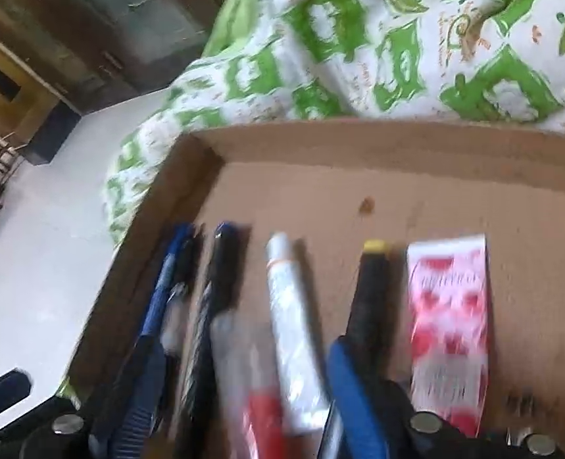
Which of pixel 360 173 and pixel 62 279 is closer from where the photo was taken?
pixel 360 173

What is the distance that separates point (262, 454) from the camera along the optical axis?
16.9 cm

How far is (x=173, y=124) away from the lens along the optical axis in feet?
0.961

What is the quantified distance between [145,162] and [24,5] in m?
2.007

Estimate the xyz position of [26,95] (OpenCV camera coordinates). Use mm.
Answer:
(-1683, -911, 2196)

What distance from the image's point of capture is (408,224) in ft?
0.654

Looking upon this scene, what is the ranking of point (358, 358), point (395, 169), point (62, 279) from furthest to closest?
point (62, 279) > point (395, 169) > point (358, 358)

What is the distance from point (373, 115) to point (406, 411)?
15.2cm

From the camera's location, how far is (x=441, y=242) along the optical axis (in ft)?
0.609

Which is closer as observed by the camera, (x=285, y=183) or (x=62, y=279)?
(x=285, y=183)

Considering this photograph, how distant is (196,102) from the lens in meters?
0.283

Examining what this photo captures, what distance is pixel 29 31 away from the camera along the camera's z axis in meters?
1.727

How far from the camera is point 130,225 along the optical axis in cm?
27.0

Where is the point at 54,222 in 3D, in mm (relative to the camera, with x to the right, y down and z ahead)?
(-1140, -39, 1804)

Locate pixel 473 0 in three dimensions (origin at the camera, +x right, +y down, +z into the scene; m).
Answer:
(0.081, -0.094, 0.134)

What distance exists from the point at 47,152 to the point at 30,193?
30.4 cm

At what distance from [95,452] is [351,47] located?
208 mm

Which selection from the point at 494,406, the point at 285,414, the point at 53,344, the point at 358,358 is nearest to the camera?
the point at 358,358

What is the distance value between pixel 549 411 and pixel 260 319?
15.7 cm

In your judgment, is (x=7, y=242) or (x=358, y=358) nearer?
(x=358, y=358)

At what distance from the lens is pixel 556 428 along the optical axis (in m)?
0.120

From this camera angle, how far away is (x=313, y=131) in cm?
21.8

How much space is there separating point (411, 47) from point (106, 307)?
245 mm
